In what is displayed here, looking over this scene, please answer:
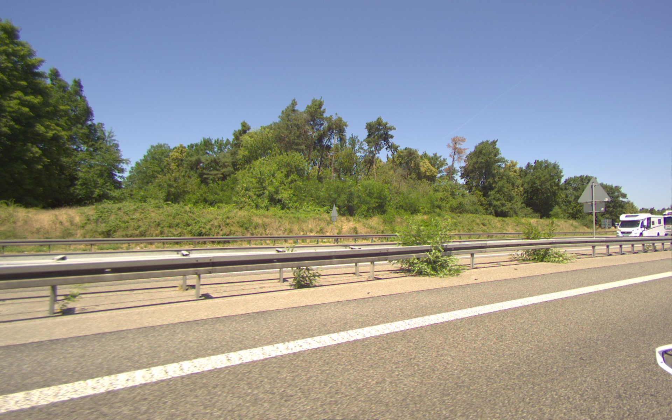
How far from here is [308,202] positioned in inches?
1474

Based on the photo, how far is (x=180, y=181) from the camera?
102ft

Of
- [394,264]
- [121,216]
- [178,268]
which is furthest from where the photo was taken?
[121,216]

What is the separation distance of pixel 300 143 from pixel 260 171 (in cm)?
1425

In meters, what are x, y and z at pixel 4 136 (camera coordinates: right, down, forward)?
(-24.92, -5.42, 25.65)

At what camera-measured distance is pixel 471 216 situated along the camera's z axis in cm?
5156

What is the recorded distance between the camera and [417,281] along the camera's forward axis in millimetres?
7373

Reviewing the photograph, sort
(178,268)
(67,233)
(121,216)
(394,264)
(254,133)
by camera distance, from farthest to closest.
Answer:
(254,133)
(121,216)
(67,233)
(394,264)
(178,268)

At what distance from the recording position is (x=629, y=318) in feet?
16.7

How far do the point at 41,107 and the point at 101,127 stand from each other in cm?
1327

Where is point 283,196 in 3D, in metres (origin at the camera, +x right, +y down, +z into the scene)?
(-5.88, -1.65, 36.93)

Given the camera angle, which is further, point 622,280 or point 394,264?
point 394,264

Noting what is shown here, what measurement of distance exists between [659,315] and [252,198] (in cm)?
3188

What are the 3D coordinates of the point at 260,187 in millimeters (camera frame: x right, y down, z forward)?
(-7967, -2470, 35191)

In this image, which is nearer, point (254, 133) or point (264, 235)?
point (264, 235)

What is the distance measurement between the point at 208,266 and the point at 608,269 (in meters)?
10.4

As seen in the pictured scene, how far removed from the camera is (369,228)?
1421 inches

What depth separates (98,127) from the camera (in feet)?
133

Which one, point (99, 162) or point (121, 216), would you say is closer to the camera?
point (121, 216)

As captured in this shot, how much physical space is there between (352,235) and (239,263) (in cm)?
2834

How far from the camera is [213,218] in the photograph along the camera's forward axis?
27.7 metres

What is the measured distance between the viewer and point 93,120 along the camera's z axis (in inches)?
1652

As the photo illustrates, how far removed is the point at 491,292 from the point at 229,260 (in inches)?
194
